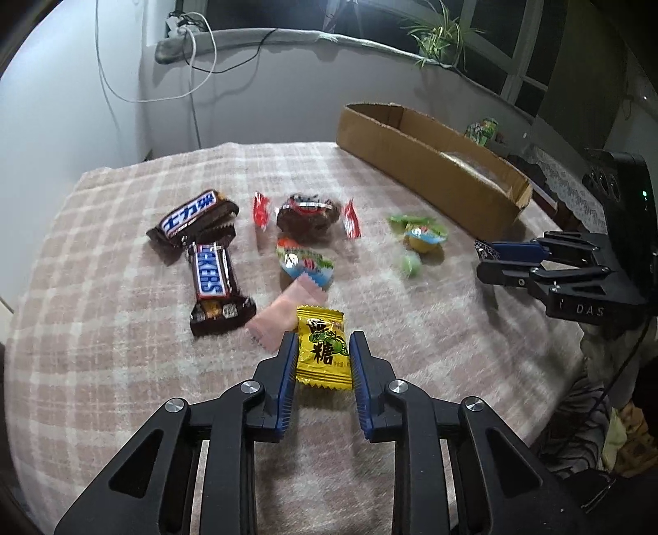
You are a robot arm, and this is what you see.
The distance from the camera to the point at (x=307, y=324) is 12.7 cm.
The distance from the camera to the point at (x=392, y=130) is 24.1 cm.
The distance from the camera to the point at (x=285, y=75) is 51.6 cm.
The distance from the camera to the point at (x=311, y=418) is 11.5 cm.
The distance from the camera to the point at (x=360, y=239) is 20.9 cm.
